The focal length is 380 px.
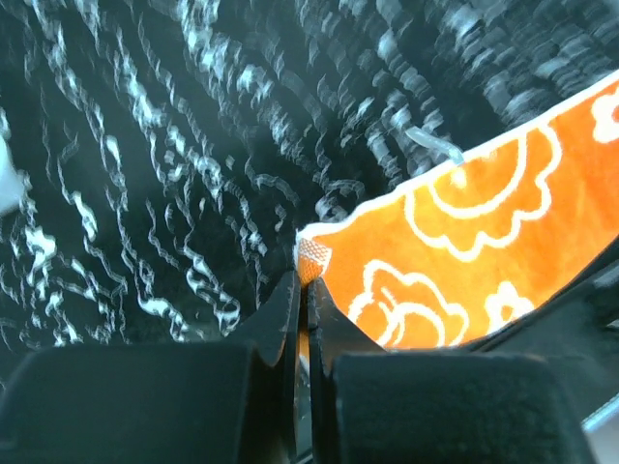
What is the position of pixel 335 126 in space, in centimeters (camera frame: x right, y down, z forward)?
(3.0, -13.5, 46.6)

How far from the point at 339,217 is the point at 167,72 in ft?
0.90

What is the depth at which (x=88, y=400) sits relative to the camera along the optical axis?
0.03 meters

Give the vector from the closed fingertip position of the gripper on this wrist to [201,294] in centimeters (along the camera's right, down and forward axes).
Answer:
(-11.6, 4.4, 25.7)

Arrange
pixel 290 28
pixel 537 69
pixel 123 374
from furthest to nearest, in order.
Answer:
pixel 537 69, pixel 290 28, pixel 123 374

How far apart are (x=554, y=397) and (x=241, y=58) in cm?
51.0

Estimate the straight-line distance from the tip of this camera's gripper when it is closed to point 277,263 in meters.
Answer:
0.28

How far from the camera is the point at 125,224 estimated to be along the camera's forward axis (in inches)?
16.21

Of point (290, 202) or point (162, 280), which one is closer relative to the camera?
point (162, 280)

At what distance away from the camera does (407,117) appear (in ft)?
1.57

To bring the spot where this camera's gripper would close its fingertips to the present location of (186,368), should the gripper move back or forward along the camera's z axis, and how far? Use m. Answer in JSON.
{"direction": "back", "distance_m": 0.107}

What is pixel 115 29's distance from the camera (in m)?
0.46

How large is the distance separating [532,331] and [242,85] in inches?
17.95

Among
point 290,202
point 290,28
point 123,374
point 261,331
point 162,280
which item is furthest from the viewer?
point 290,28

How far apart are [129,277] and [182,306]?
0.213 ft

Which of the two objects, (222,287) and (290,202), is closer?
(222,287)

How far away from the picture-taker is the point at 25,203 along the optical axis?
15.90 inches

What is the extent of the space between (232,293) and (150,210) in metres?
0.13

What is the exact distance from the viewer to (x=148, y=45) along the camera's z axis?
45.9cm

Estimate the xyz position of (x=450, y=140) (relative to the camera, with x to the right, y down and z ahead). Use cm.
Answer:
(17.8, -12.2, 48.0)

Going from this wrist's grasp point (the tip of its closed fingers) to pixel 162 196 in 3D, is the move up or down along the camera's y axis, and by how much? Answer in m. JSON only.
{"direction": "up", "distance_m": 0.063}

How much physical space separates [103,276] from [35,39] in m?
0.30

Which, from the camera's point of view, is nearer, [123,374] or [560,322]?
[123,374]

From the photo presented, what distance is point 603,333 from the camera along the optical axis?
44.5 cm

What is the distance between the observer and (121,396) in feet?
0.10

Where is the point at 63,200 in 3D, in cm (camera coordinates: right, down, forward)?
(-27.2, -3.8, 41.0)

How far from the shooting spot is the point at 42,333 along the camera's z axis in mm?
380
